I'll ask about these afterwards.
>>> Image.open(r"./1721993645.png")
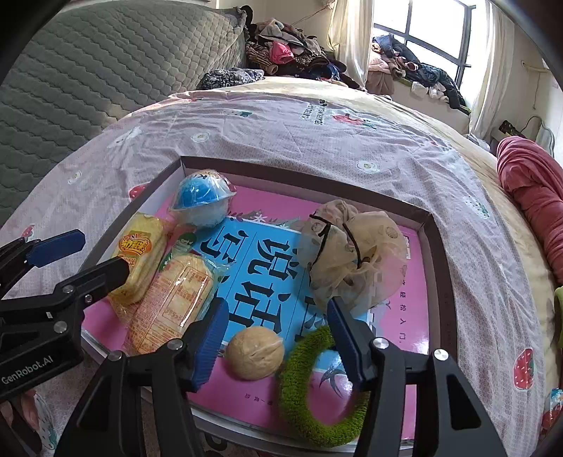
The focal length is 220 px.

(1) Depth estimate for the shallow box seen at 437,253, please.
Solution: I'd estimate 0.169m.
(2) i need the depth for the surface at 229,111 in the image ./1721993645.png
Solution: It's 0.410m away.
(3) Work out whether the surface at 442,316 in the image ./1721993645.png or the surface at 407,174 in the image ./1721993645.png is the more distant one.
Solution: The surface at 407,174 in the image ./1721993645.png is farther.
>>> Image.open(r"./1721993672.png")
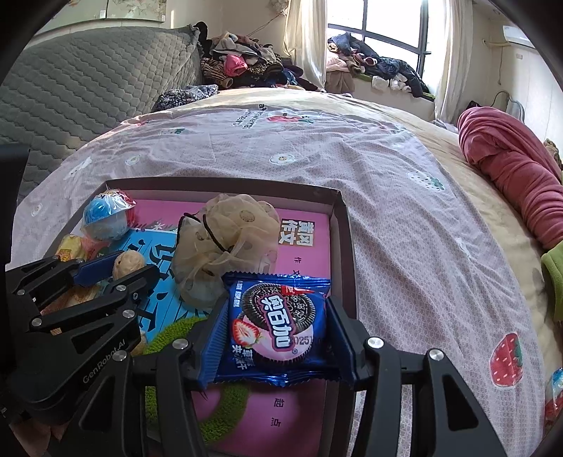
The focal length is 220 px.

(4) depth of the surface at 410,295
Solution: Looks like 0.151m.
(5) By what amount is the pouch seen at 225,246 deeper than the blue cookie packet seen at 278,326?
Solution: 0.037m behind.
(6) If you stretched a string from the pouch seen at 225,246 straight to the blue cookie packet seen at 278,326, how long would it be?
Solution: approx 0.064m
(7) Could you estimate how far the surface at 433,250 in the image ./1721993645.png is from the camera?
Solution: Maybe 0.177m.
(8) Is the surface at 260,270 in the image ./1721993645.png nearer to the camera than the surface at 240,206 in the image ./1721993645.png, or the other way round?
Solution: The surface at 260,270 in the image ./1721993645.png is closer.
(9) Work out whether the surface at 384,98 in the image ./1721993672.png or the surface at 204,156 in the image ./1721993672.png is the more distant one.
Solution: The surface at 384,98 in the image ./1721993672.png, it's more distant.
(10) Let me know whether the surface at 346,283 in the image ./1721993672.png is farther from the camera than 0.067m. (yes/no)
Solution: yes
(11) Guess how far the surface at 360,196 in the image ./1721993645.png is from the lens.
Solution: 0.212m or so.
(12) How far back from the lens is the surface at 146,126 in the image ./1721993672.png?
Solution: Roughly 0.460m.
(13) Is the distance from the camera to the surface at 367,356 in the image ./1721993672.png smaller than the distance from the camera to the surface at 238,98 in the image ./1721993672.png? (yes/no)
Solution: yes
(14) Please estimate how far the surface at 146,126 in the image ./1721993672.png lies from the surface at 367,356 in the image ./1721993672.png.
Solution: It comes to 0.682m.
